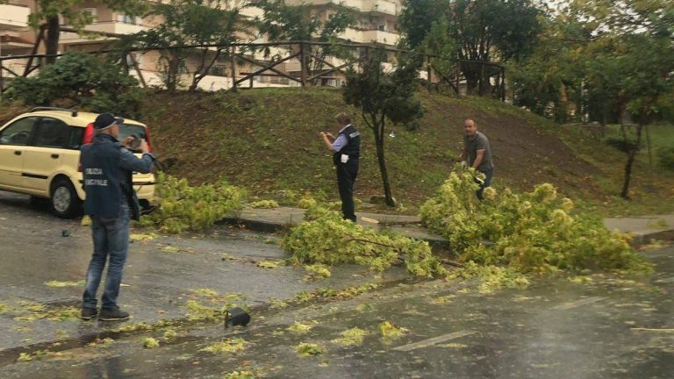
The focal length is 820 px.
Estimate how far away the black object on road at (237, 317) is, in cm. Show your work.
Endpoints: (224, 317), (250, 317)
Real size ≈ 24.0 cm
Size in the image = 250 − 224 = 26 px
Distance from the camera = focal length × real size ÷ size in the image = 820 × 24.0 ÷ 26 = 756.9 cm
